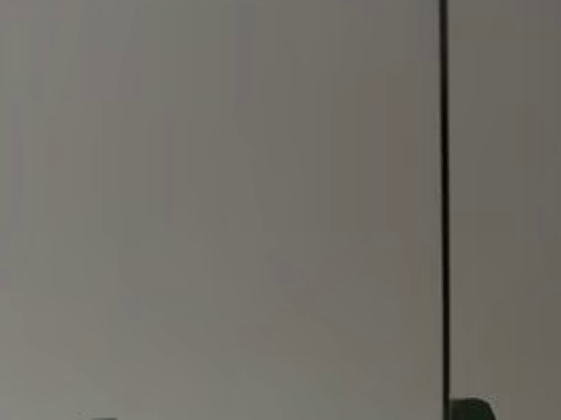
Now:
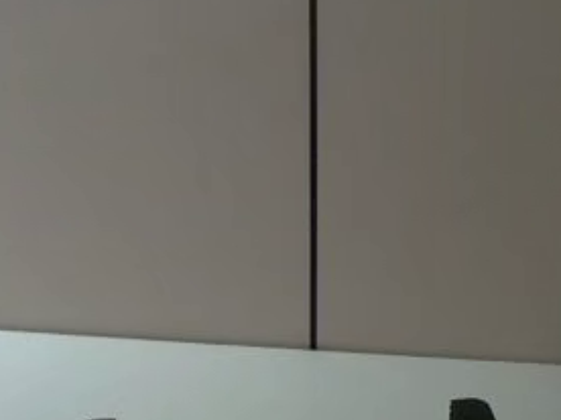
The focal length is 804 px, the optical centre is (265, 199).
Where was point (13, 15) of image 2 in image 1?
[146, 165]
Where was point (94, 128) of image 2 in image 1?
[225, 274]
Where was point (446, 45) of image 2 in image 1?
out of view
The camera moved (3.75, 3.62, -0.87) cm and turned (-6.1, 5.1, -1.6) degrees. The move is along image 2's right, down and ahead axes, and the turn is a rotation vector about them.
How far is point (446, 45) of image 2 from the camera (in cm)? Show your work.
In image 1: out of view, so can't triangulate
Depth by eye ≈ 43.9 cm
